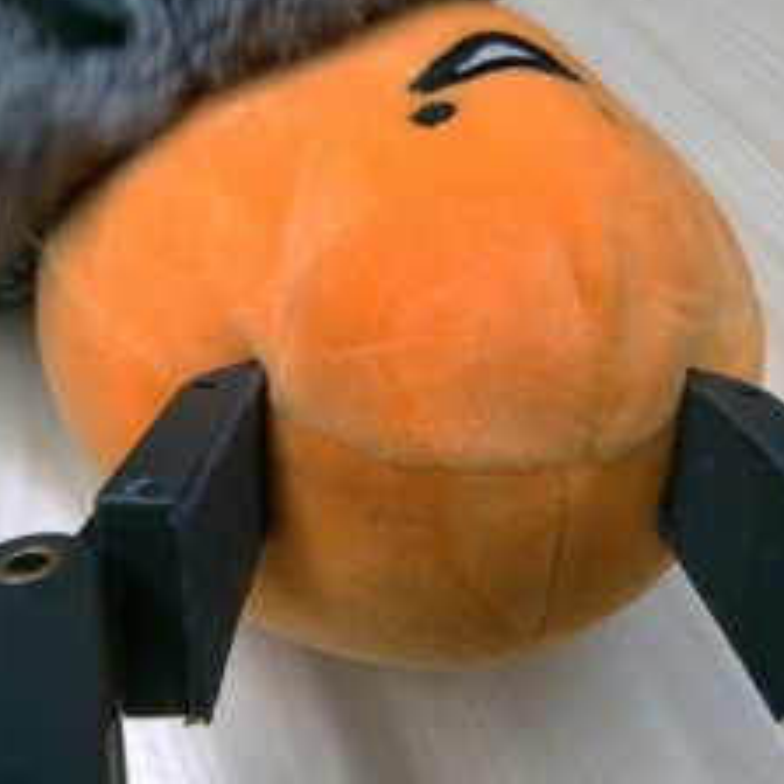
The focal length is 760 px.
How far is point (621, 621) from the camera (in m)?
0.16
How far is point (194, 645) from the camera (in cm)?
6.9
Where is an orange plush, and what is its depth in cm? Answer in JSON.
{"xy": [411, 225], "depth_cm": 8.8}
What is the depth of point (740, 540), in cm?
8.1
